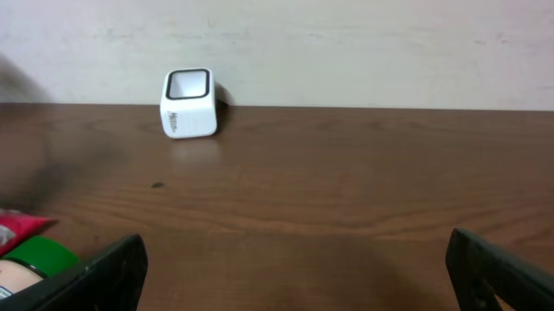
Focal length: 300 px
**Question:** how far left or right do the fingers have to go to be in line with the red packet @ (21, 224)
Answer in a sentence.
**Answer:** The side-to-side move that centers the gripper on the red packet @ (21, 224) is 11.2 inches left.

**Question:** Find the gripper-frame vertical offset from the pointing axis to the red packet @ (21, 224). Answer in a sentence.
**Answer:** The gripper's vertical error to the red packet @ (21, 224), expressed in its own frame, is 5.1 inches down.

